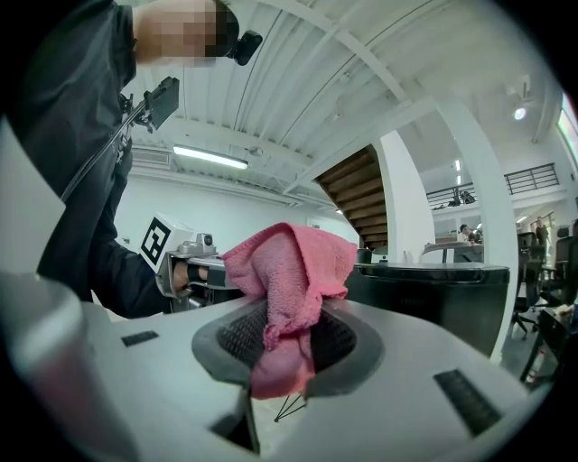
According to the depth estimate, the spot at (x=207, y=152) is 169cm from the camera.
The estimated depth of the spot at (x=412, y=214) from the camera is 155cm.
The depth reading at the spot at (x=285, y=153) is 210cm.
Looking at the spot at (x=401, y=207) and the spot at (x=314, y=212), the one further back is the spot at (x=314, y=212).
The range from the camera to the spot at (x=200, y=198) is 283cm.
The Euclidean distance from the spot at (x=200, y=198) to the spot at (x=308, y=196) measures 259cm.
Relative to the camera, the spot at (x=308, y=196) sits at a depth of 337cm.
